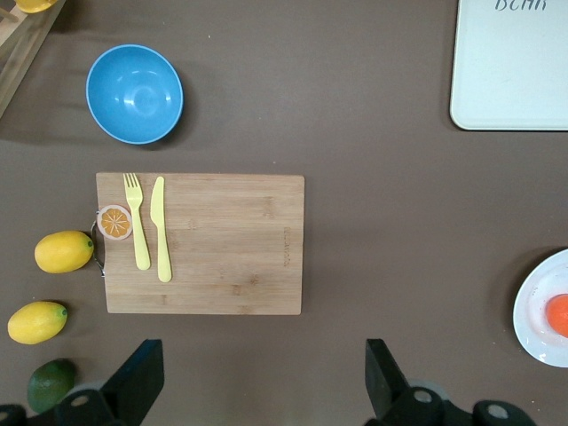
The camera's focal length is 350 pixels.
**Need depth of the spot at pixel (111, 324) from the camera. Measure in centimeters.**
It's roughly 59.7cm from the lens.

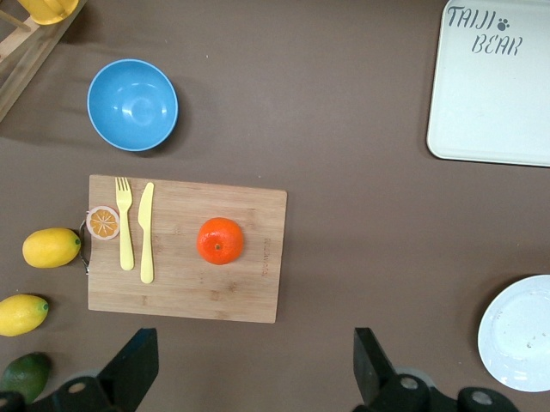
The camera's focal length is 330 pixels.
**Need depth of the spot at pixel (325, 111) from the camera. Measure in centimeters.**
It's roughly 56.0cm from the lens.

